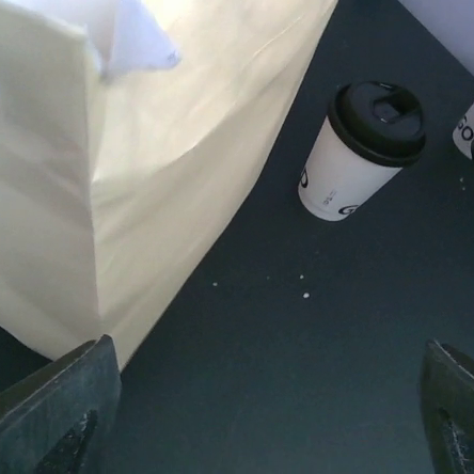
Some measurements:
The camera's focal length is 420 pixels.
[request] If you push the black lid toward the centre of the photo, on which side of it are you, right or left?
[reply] right
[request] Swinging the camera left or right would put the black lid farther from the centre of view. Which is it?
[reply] left
